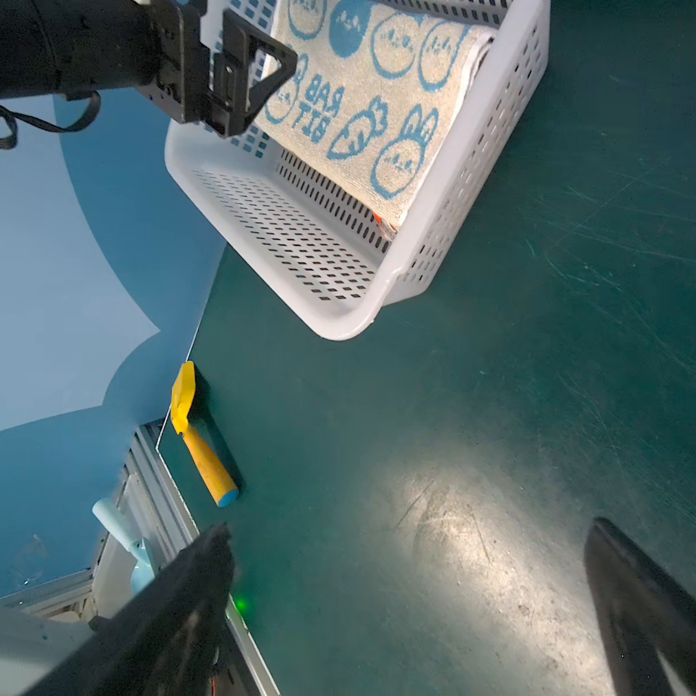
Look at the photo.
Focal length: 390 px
Question: Determine whether the towel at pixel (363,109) is within 70 cm of the end-effector fingertips.
Answer: Yep

Question: TCP to the white basket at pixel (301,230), side/vertical/depth components? Use cm. Reply in plain English.
Answer: I'd say 8.4 cm to the left, 0.1 cm up and 29.2 cm forward.

